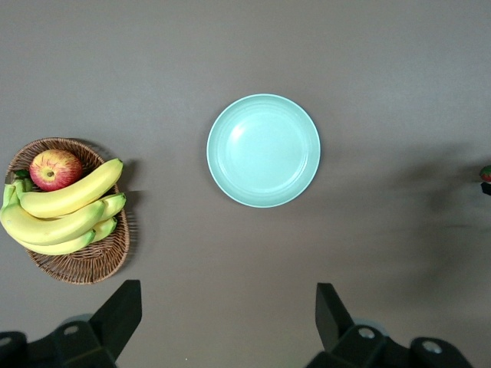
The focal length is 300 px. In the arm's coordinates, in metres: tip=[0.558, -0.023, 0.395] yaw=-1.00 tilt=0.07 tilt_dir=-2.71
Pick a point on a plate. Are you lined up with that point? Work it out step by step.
Plate: at (263, 147)
Spot straight below the gripper: (244, 188)
Error right in the picture ≈ 0.035 m
Error up in the picture ≈ 0.074 m
Picture right, in the arm's axes = (cos(yaw), sin(yaw)) = (cos(-1.00), sin(-1.00)) = (0.540, -0.841)
Picture up, in the arm's axes = (-sin(yaw), cos(yaw)) = (0.841, 0.540)
Move = error right × picture right + error up × picture up = 0.035 × (0.540, -0.841) + 0.074 × (0.841, 0.540) = (0.081, 0.011) m
New position = tip + move = (0.558, -0.023) + (0.081, 0.011) = (0.639, -0.012) m
Length of the move = √(0.081² + 0.011²) = 0.082 m
Lined up (within 0.02 m)? 0.082 ≥ 0.02, so no
